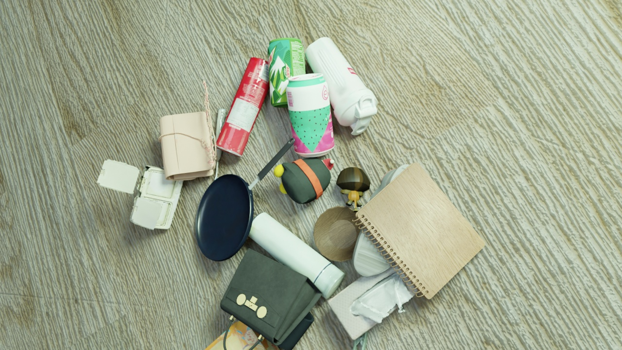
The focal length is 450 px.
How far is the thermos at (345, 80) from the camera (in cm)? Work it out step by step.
Opposite edges: (307, 46), (368, 125)
True size parallel to the image plane ≈ 21.8 cm
Size in the image = √((368 − 307)² + (125 − 46)²) = 100 px
Distance from the camera = focal length × true size ÷ size in the image = 450 × 21.8 ÷ 100 = 98.1 cm
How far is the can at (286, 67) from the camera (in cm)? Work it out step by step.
Opposite edges: (283, 38), (286, 106)
True size parallel to the image plane ≈ 15.6 cm
Size in the image = √((286 − 283)² + (106 − 38)²) = 68 px
Distance from the camera = focal length × true size ÷ size in the image = 450 × 15.6 ÷ 68 = 103.2 cm
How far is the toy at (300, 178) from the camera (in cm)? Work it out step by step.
Opposite edges: (275, 175), (331, 175)
True size parallel to the image plane ≈ 12.1 cm
Size in the image = 331 − 275 = 56 px
Distance from the camera = focal length × true size ÷ size in the image = 450 × 12.1 ÷ 56 = 97.2 cm
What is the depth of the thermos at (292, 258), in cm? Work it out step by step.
Opposite edges: (252, 220), (337, 288)
True size parallel to the image plane ≈ 23.3 cm
Size in the image = √((337 − 252)² + (288 − 220)²) = 109 px
Distance from the camera = focal length × true size ÷ size in the image = 450 × 23.3 ÷ 109 = 96.2 cm
